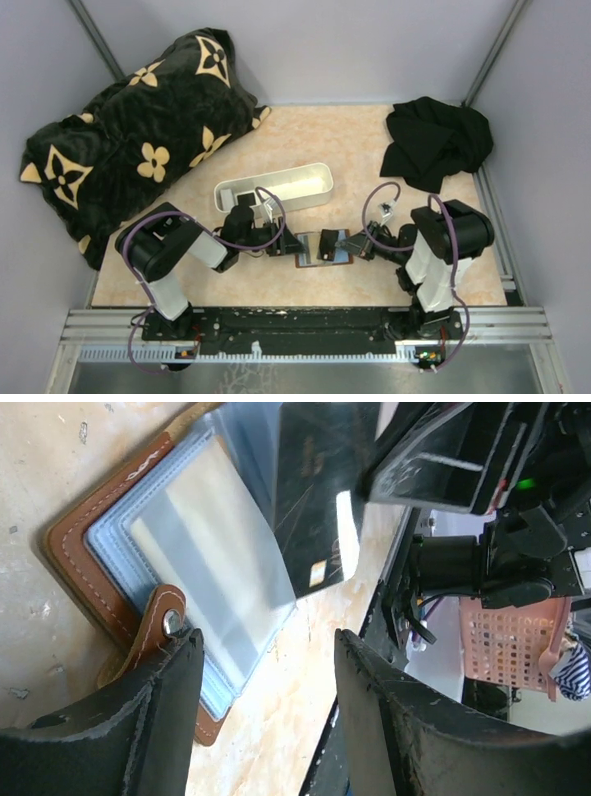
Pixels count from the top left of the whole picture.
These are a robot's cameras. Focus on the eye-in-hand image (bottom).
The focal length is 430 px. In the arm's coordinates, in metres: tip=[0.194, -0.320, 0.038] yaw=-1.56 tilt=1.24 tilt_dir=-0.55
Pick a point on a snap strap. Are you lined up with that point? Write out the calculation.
Snap strap: at (160, 618)
Going straight down, the gripper lands at: (222, 636)
Gap right in the picture: about -0.033 m
Gap up in the picture: about 0.007 m
Picture right, in the arm's axes = (cos(yaw), sin(yaw)) = (cos(-1.56), sin(-1.56)) = (0.011, -1.000)
Picture up, in the arm's axes = (-sin(yaw), cos(yaw)) = (1.000, 0.011)
Move = gap right * picture right + gap up * picture up = -0.033 * (0.011, -1.000) + 0.007 * (1.000, 0.011) = (0.007, 0.033) m
New position = tip + move = (0.194, -0.320) + (0.007, 0.033) = (0.201, -0.287) m
Length of the move = sqrt(0.007^2 + 0.033^2) = 0.034 m
Lined up (within 0.02 m)? 0.034 >= 0.02, so no
